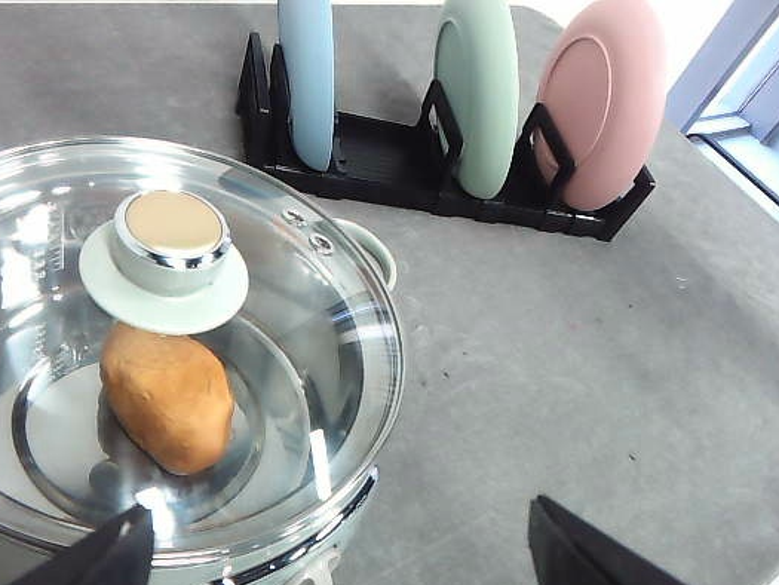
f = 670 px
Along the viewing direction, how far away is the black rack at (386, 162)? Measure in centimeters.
Approximately 69.3 cm.
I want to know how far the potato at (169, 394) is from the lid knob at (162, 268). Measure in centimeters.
Approximately 9.0 cm.
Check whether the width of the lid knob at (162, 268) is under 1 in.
No.
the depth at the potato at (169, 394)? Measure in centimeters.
Approximately 33.7 cm.
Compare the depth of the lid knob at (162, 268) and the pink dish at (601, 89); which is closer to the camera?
The lid knob.
